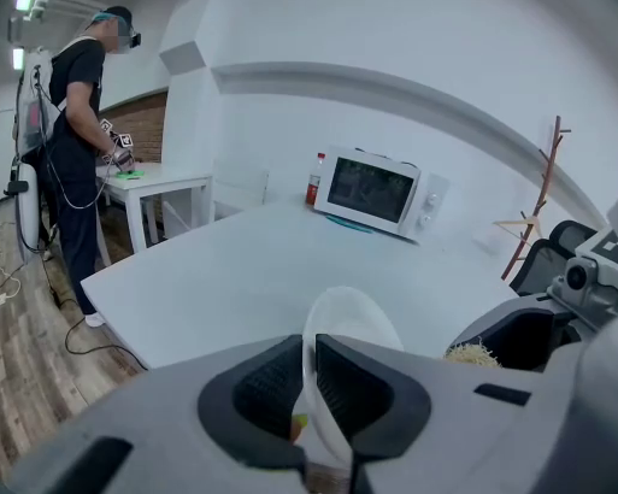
Q1. Along the viewing direction, how far away is point (x=440, y=223), in millimetres? Answer in JSON.
A1. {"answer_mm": 969}

Q2. Say the depth of point (x=411, y=95). [millimetres] Answer in JSON.
A2. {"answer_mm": 764}

Q3. nearer the camera? point (x=299, y=143) or point (x=246, y=331)
Answer in JSON.
A3. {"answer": "point (x=246, y=331)"}

Q4. Does point (x=241, y=318) sit beyond the 430 mm mark from the camera? Answer in JSON.
A4. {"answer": false}

Q5. Which has the larger distance to the camera, point (x=349, y=247) or point (x=147, y=162)? Answer in JSON.
A5. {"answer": "point (x=147, y=162)"}

Q6. Estimate the real-world distance between point (x=411, y=95) and point (x=241, y=318). [millimetres] Answer in JSON.
A6. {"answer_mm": 1273}

